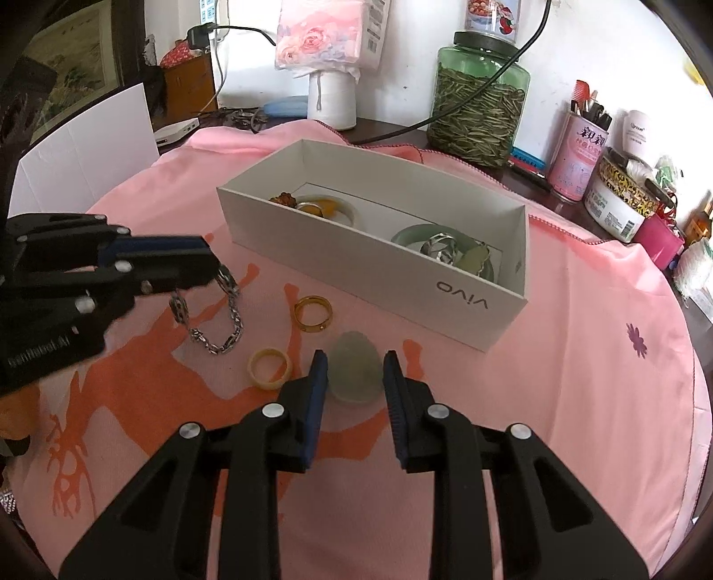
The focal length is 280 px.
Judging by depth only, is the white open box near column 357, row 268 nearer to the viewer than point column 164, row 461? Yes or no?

No.

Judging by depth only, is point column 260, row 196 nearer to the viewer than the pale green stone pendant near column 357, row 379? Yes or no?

No.

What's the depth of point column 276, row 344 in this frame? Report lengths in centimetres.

Approximately 13.6cm.

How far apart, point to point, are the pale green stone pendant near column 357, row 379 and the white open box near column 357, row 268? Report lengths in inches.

Approximately 2.2in.

